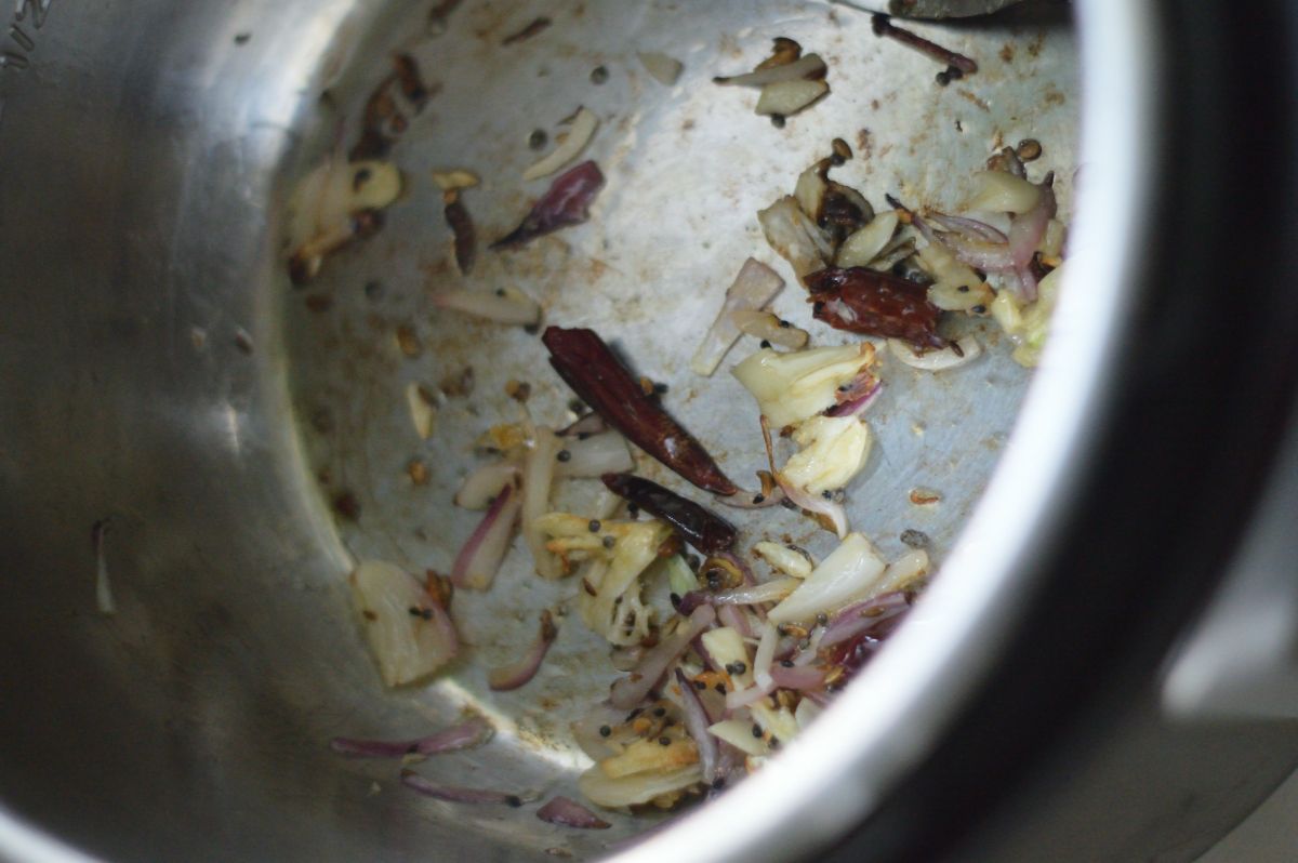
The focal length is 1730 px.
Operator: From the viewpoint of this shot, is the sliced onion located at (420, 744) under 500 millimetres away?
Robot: yep
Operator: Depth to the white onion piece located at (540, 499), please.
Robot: The depth is 282 millimetres.
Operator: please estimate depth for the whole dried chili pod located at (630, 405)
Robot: I'd say 277 millimetres.
